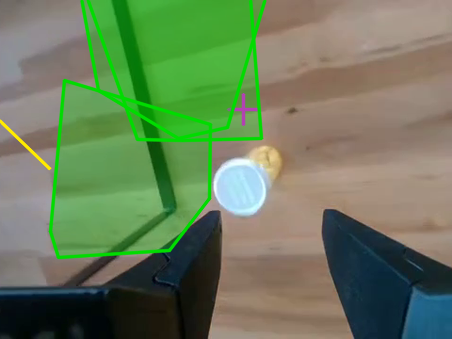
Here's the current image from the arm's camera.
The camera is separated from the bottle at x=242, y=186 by 15cm.
